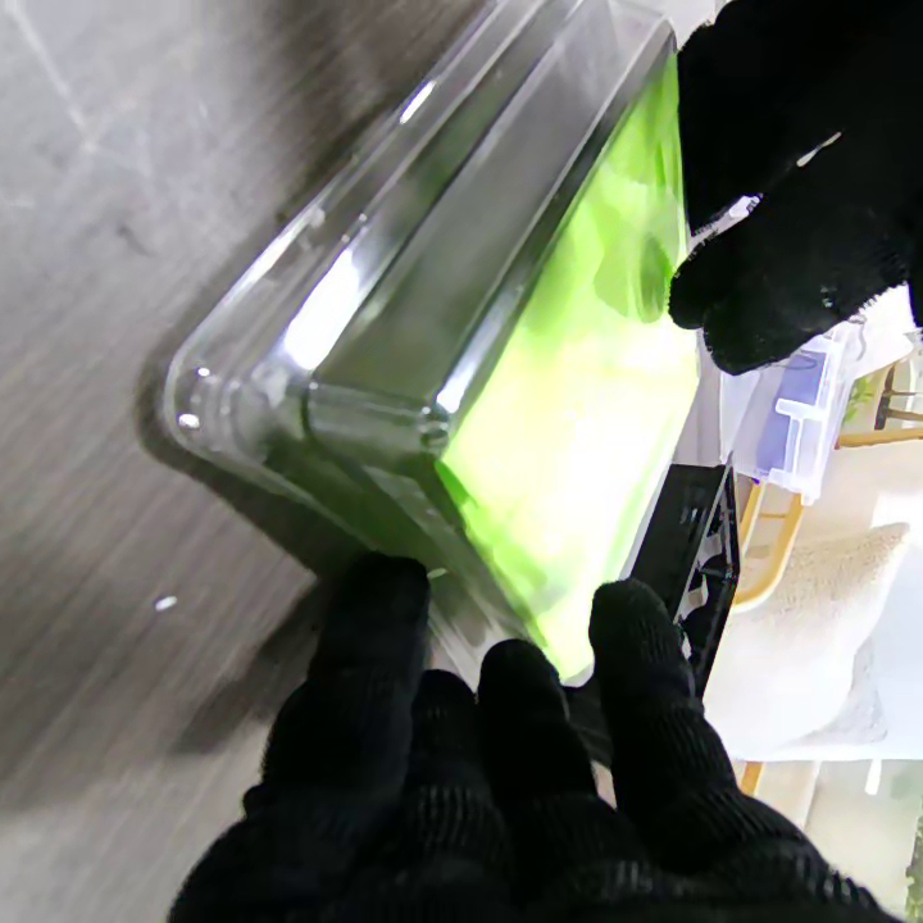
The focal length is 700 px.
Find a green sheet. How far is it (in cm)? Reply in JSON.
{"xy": [555, 459], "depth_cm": 12.1}
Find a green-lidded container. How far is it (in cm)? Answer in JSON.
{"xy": [436, 369], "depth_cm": 10.5}
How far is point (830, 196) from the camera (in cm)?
15.9
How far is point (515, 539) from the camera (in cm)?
11.5
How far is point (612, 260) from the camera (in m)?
0.139
